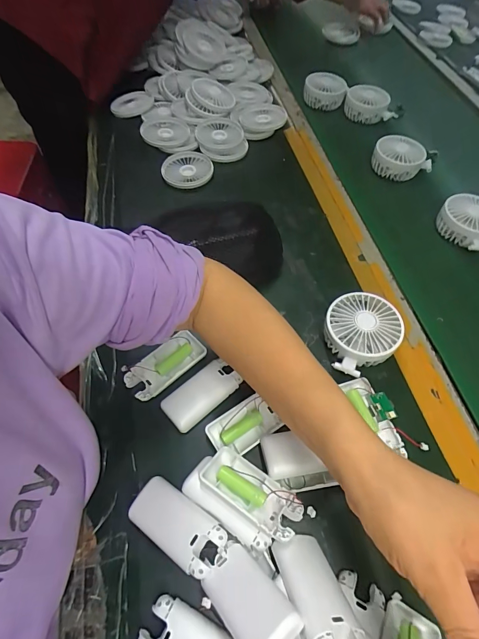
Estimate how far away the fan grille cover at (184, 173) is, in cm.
61.5
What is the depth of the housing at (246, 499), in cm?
32.6
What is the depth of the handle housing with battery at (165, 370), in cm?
42.1
